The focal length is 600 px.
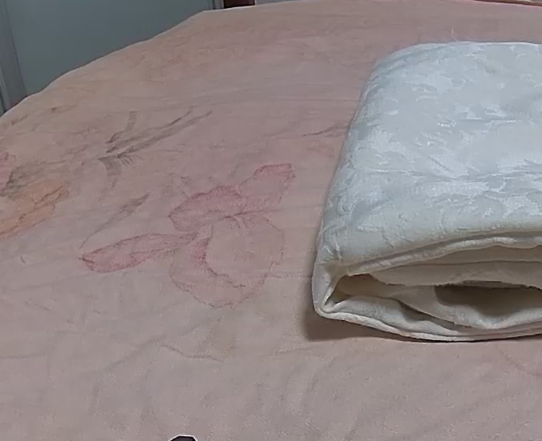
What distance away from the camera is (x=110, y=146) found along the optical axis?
13.50 inches

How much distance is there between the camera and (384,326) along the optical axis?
0.566ft

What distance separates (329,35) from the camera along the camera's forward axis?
20.48 inches

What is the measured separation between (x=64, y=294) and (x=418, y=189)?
13.6cm

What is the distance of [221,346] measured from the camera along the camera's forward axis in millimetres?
182

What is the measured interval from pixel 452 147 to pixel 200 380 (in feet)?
0.403

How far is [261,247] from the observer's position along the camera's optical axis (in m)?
0.226

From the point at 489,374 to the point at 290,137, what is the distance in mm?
191

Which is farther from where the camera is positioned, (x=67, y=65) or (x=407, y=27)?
(x=67, y=65)

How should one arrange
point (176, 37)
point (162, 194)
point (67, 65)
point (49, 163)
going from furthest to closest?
point (67, 65)
point (176, 37)
point (49, 163)
point (162, 194)

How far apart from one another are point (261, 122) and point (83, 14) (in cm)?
82.4

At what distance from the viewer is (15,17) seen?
85.3cm

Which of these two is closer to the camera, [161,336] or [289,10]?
[161,336]

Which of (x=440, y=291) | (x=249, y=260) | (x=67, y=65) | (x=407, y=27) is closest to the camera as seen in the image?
(x=440, y=291)

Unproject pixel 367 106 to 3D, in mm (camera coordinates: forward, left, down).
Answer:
(255, -40, -50)

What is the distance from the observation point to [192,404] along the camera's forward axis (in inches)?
6.40

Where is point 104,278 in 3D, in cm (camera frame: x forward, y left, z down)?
(22.4, 6.5, 2.1)

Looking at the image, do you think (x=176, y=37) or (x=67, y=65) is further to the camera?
(x=67, y=65)

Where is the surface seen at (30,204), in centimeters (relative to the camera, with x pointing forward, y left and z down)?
(29.4, 12.7, -1.2)

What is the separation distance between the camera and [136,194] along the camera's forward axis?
0.284 metres

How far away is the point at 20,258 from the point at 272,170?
0.406 ft

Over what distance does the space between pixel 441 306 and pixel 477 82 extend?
151 mm

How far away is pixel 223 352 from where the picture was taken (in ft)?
0.589
